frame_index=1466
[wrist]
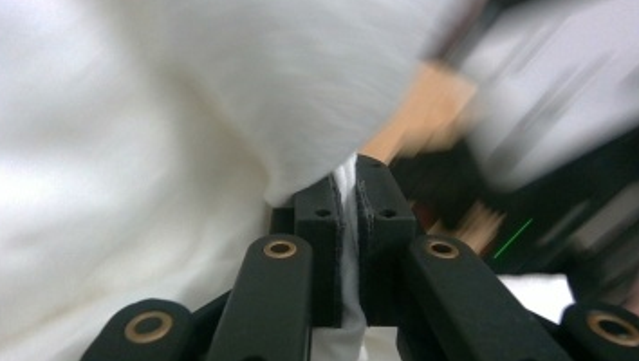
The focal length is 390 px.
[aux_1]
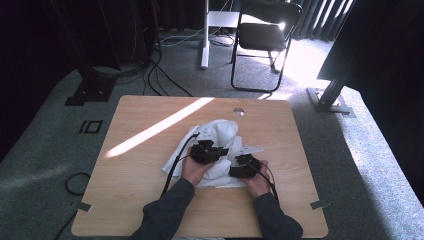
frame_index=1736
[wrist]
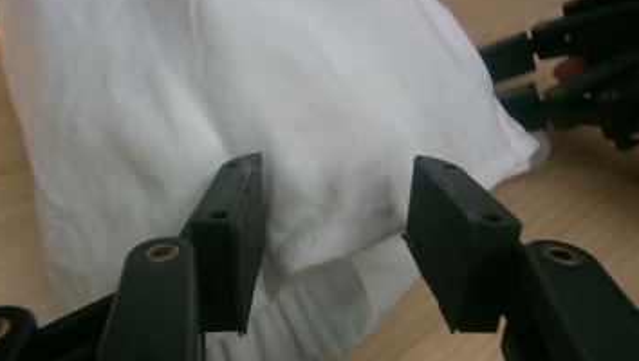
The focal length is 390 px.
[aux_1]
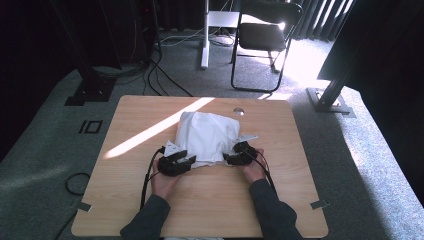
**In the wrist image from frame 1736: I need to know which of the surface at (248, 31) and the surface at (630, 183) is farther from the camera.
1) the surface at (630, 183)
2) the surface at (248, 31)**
1

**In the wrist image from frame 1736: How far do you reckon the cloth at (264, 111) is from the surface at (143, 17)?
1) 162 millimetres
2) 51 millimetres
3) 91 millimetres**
2

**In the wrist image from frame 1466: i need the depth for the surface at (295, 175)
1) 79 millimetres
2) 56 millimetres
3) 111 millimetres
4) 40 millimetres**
3

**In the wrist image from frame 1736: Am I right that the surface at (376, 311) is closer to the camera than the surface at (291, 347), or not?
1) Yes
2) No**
2

